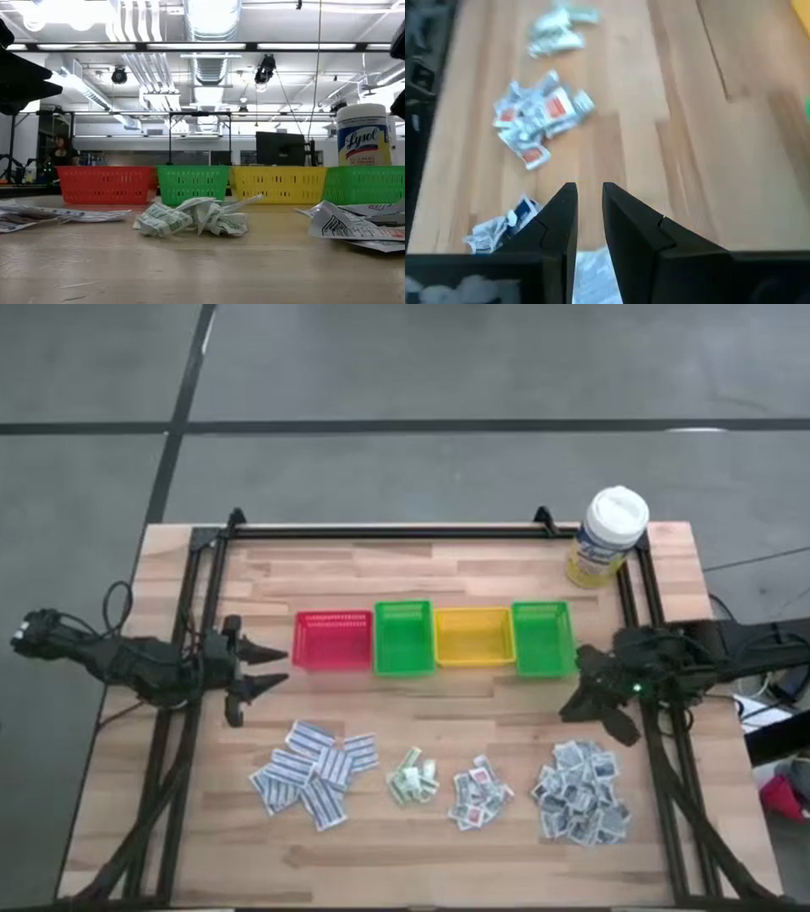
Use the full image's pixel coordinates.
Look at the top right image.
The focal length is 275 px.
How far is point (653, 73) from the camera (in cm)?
25.6
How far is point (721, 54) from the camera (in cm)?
23.1
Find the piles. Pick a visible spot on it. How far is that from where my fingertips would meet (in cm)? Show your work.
Where the fingertips would meet: at (596, 196), depth ~ 10.9 cm
Piles: at (541, 113), depth ~ 28.5 cm
Forward = object depth - fingertip depth = 28.5 - 10.9 = 17.6 cm
Right of the fingertips ~ -4.0 cm
Down from the fingertips ~ -5.5 cm
Total distance = sqrt(forward**2 + right**2 + down**2) = sqrt(17.6**2 + (-4.0)**2 + (-5.5)**2) = 18.9 cm
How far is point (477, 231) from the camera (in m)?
0.279
